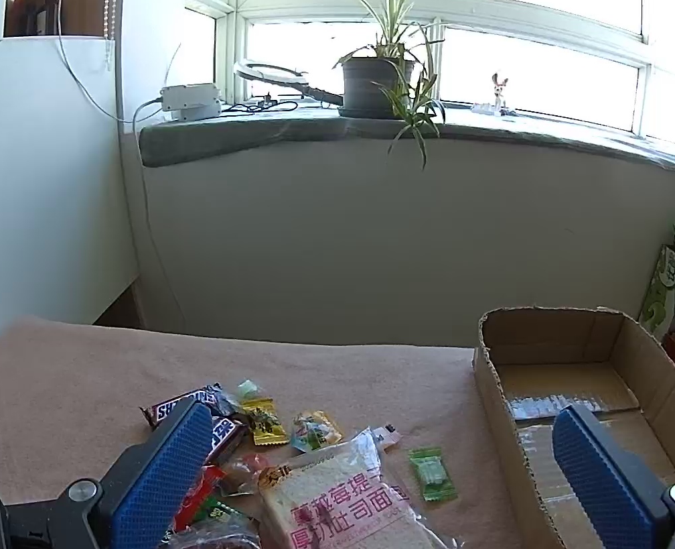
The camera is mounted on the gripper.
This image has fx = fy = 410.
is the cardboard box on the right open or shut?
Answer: open at the top
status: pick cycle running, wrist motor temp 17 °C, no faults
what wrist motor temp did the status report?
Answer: The status reported a wrist motor temp of 17 °C.
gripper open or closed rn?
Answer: open
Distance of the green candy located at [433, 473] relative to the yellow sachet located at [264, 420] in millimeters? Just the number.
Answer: 140
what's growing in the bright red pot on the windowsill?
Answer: The pot is dark grey or black, not bright red, and it holds a plant with long, thin green leaves.
